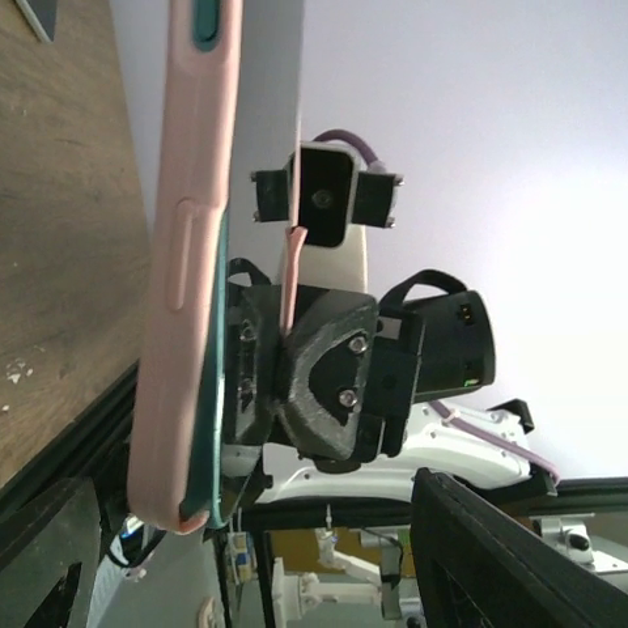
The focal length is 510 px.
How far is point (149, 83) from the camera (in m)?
0.733
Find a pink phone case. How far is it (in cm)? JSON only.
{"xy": [200, 88], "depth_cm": 8.0}
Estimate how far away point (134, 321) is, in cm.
63.4
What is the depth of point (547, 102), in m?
0.687
